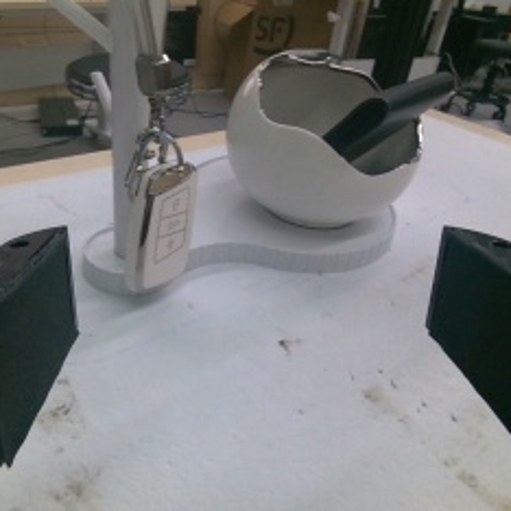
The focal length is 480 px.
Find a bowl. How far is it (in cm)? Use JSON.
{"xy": [315, 151], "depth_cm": 27.9}
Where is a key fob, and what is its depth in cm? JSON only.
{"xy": [162, 221], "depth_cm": 24.3}
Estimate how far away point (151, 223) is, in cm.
23.8
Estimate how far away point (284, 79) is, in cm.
34.5
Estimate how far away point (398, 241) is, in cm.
36.1
